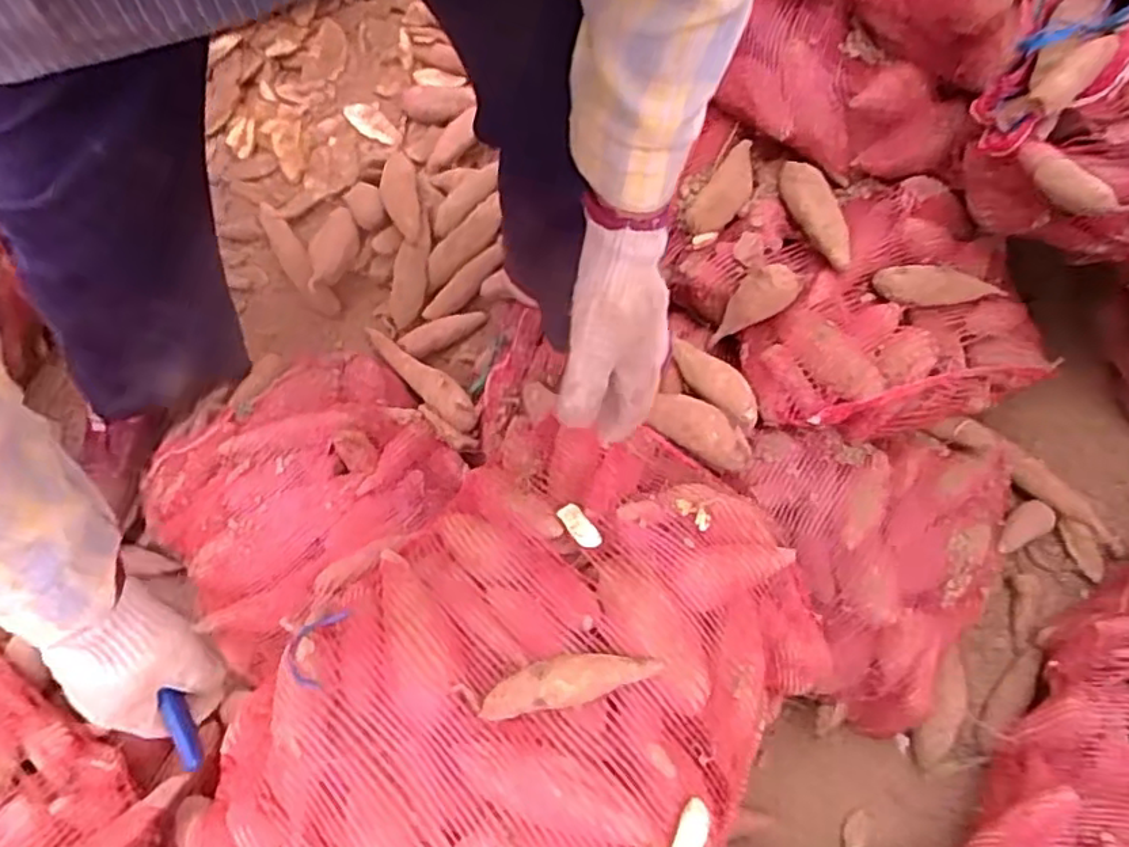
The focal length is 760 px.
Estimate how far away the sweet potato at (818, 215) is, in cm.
87.6
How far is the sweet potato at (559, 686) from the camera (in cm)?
61.0
